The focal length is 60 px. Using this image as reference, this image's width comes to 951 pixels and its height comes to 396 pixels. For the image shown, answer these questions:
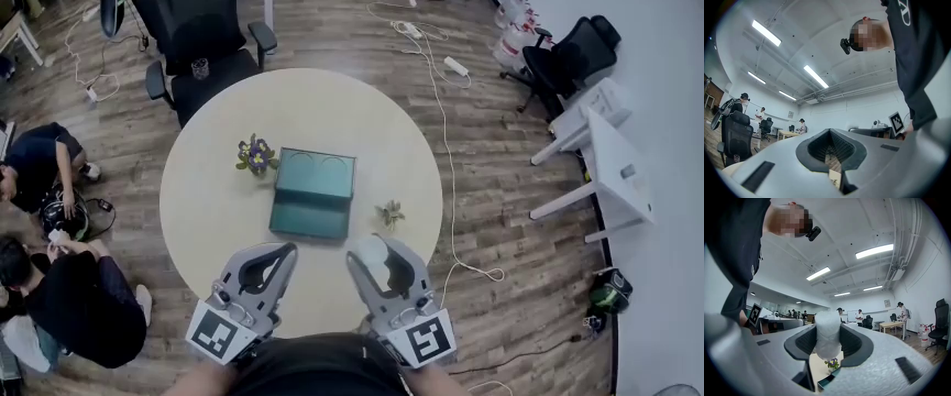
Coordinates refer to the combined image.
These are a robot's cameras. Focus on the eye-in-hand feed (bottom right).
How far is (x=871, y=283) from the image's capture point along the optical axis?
3.484 m

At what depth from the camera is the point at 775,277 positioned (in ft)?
7.676

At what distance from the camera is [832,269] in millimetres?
3169

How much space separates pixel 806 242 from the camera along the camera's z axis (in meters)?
1.810

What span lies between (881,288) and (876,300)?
3.440 feet

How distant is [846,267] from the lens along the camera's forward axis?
9.695 ft

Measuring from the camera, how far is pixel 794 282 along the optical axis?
3282mm

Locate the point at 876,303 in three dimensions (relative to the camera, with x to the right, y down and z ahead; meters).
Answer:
(3.889, 0.666, 3.873)

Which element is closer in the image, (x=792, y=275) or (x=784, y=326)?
(x=784, y=326)

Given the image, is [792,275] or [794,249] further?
[792,275]

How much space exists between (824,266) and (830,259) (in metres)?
0.520

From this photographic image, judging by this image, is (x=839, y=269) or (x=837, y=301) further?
(x=837, y=301)

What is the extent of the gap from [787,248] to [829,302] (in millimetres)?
5539

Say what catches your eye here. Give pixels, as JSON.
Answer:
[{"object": "box", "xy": [827, 382]}]

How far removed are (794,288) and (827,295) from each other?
357.4 centimetres

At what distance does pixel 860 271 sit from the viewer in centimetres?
300.0

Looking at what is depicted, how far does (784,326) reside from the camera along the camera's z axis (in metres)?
0.134

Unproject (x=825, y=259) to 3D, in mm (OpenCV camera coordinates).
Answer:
(-109, -1770, 2616)
